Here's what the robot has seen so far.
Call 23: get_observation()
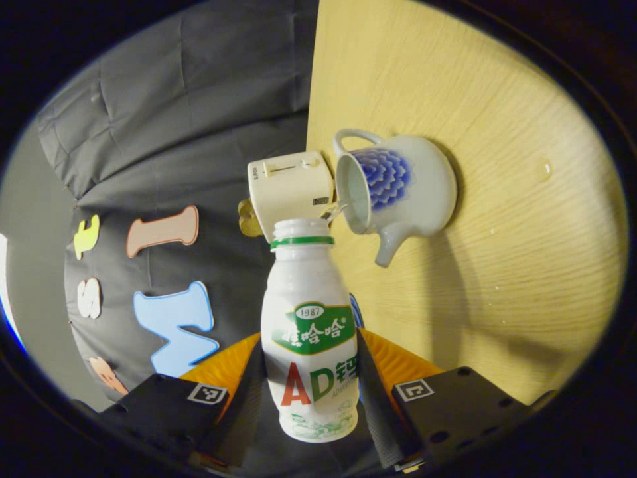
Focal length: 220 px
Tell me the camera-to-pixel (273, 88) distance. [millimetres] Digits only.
475
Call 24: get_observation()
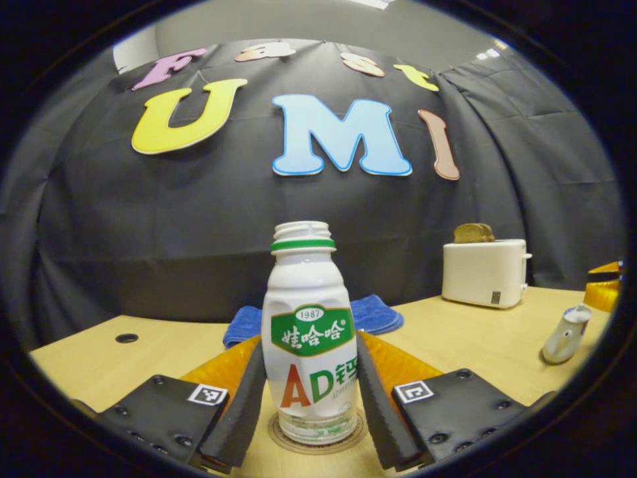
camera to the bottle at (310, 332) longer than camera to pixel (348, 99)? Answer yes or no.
no
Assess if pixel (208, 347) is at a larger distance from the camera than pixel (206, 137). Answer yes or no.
no
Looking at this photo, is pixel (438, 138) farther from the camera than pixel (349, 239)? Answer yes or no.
yes
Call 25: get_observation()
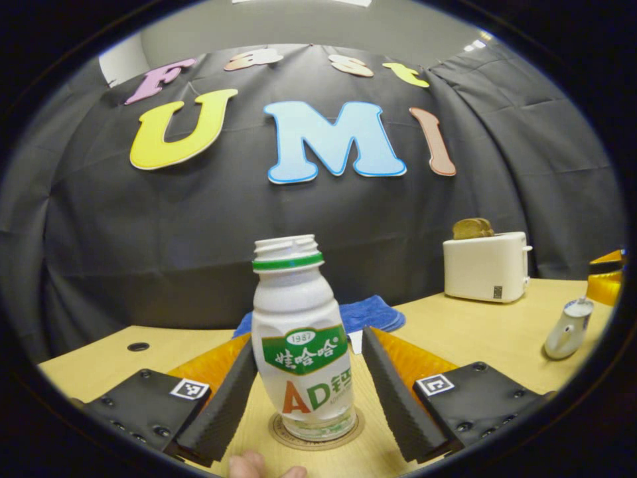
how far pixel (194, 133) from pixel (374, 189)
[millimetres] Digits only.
528
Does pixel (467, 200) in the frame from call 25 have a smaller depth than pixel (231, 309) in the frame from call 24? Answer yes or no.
no
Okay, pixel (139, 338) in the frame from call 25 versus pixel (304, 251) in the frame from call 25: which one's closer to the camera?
pixel (304, 251) in the frame from call 25
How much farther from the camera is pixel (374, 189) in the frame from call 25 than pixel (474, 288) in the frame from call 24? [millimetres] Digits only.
127
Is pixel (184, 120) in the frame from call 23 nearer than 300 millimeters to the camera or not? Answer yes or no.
no
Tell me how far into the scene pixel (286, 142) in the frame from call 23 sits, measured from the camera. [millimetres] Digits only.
639
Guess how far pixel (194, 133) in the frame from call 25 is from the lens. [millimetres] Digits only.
447
